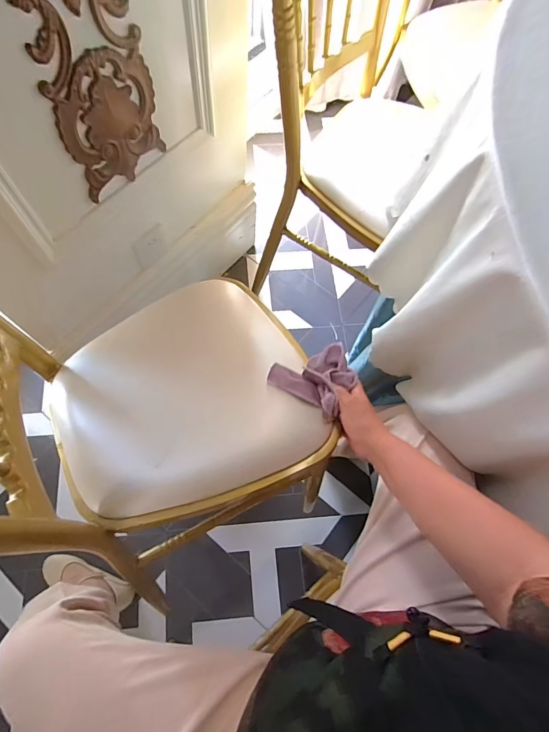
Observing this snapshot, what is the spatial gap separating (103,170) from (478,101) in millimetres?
574

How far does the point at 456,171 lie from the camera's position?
0.493 m

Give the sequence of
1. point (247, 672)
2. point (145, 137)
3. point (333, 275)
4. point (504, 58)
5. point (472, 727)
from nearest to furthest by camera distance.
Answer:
point (472, 727), point (247, 672), point (504, 58), point (145, 137), point (333, 275)

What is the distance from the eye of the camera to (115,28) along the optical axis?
21.21 inches

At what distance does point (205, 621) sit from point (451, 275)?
917 millimetres

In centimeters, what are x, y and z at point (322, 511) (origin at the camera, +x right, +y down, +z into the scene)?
(12.4, 39.2, 97.2)

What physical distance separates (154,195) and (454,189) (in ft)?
1.914

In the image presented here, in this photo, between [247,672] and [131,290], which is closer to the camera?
[247,672]

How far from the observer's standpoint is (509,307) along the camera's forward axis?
394mm

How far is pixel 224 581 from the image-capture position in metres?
0.893

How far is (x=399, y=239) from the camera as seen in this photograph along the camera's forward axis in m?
0.602

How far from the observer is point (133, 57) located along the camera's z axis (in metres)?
0.582

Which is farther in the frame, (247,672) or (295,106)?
(295,106)

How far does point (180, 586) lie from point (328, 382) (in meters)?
0.700

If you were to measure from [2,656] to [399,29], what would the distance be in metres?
1.565

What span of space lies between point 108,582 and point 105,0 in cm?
103.6

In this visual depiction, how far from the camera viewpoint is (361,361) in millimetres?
699

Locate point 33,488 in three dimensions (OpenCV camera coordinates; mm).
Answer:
(-277, 141, 393)

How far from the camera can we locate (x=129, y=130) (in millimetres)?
646

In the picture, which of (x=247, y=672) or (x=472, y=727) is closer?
(x=472, y=727)

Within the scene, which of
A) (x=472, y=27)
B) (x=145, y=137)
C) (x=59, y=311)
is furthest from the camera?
(x=472, y=27)

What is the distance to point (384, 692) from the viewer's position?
0.224m

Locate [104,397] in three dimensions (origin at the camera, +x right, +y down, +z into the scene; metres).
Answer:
(-0.260, 0.050, 0.537)
